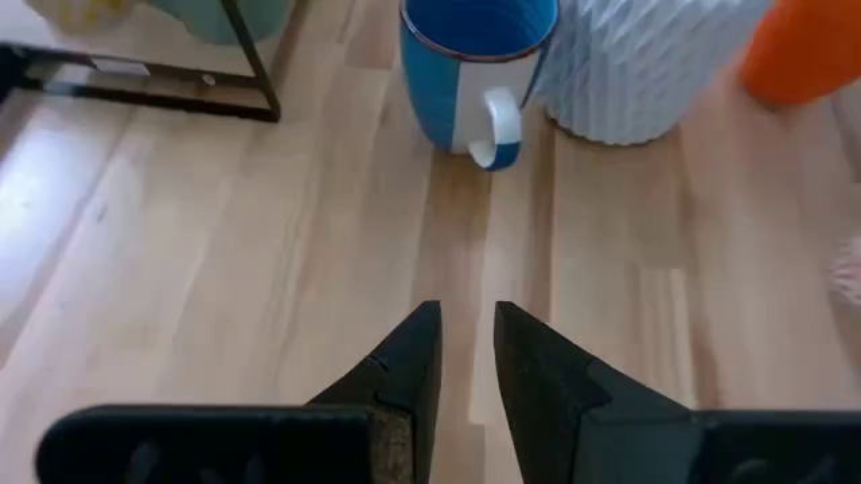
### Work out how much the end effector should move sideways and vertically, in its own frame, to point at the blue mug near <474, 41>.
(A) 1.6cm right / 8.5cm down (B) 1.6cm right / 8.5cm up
(B) 1.6cm right / 8.5cm up

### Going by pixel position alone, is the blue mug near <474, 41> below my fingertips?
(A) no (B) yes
(A) no

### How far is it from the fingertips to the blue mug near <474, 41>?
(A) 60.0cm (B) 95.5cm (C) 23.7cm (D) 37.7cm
(C) 23.7cm

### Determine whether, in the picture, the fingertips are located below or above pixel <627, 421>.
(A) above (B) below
(A) above

